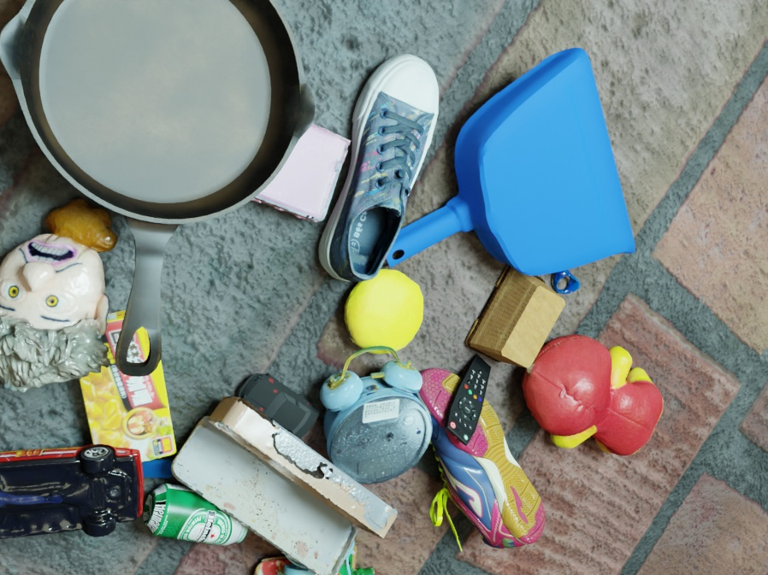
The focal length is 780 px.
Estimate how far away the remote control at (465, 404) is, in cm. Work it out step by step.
Edge pixels: (482, 358), (455, 438)
Actual size across the line of sight ≈ 9.5 cm
Size in the image = sqrt((482 - 455)^2 + (438 - 358)^2) = 84 px
Distance = focal length * actual size / size in the image = 780 * 9.5 / 84 = 88.2 cm
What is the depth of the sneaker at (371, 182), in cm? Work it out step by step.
Edge pixels: (411, 55), (351, 282)
Actual size across the line of sight ≈ 23.3 cm
Size in the image = sqrt((411 - 351)^2 + (282 - 55)^2) = 235 px
Distance = focal length * actual size / size in the image = 780 * 23.3 / 235 = 77.3 cm
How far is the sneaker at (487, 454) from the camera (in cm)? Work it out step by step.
Edge pixels: (428, 368), (520, 546)
Actual size across the line of sight ≈ 23.5 cm
Size in the image = sqrt((520 - 428)^2 + (546 - 368)^2) = 200 px
Distance = focal length * actual size / size in the image = 780 * 23.5 / 200 = 91.7 cm
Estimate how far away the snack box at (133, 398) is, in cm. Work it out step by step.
Edge pixels: (114, 311), (143, 462)
Actual size across the line of sight ≈ 14.7 cm
Size in the image = sqrt((143 - 114)^2 + (462 - 311)^2) = 154 px
Distance = focal length * actual size / size in the image = 780 * 14.7 / 154 = 74.5 cm
